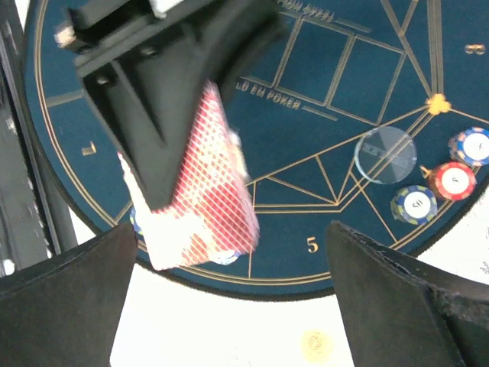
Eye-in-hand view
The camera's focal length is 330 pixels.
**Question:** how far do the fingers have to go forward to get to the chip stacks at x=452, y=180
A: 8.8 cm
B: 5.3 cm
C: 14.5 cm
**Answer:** C

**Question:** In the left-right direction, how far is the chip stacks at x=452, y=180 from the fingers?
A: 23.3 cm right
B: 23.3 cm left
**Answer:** A

